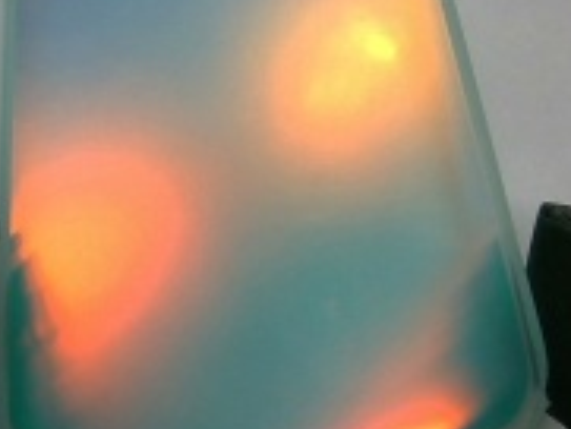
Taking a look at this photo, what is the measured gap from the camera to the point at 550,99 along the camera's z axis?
0.404 ft

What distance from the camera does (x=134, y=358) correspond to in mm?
83

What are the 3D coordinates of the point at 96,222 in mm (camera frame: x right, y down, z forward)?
(-26, 1, 90)

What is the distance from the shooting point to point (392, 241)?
92 millimetres

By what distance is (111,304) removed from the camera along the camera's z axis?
86 millimetres

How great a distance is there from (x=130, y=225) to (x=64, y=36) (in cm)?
3.3

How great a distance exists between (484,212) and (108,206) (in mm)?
50

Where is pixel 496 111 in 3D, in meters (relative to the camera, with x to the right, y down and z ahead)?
(0.035, -0.017, 0.121)

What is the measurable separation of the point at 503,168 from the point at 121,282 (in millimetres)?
66

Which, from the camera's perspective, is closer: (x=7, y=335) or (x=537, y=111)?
(x=7, y=335)

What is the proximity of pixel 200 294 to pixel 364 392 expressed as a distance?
2.3cm

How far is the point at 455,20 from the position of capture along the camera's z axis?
12.4cm

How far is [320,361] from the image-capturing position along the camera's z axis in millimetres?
85

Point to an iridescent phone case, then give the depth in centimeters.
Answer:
(253,159), 9.5 centimeters

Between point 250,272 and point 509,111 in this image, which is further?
point 509,111

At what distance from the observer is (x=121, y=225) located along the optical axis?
90 millimetres

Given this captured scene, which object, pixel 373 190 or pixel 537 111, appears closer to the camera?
pixel 373 190

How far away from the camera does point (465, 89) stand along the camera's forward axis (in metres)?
0.108
